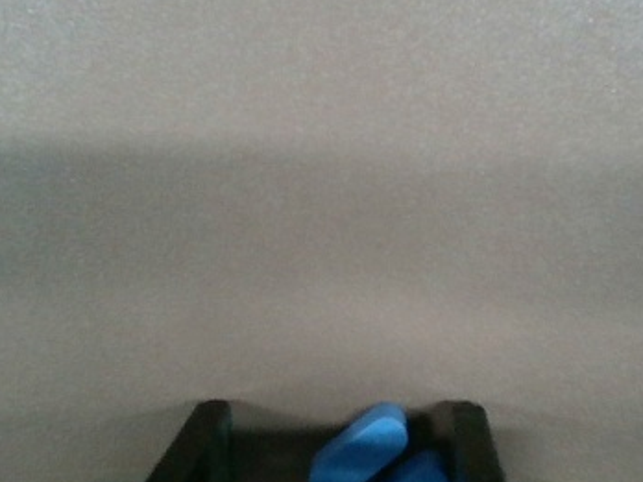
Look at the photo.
> Could you estimate how far the spot at pixel (x=597, y=447) is from the camera, in cm?
~15.2 cm
> How far from the camera would you say the spot at pixel (x=159, y=133) is, in cm?
~14.5 cm
> Say the depth of the spot at pixel (x=381, y=473). [cm]
~15.2 cm
> Estimate the camera's range to the spot at pixel (x=309, y=307). [cm]
~15.0 cm
> Please report the distance between the lens and the spot at pixel (x=368, y=427). [cm]
~14.7 cm
> Between the spot at pixel (x=379, y=63) and the spot at pixel (x=381, y=473), how far is it, in cm?
~8.4 cm
> Depth reading at the spot at pixel (x=379, y=63), in cm?
~13.9 cm
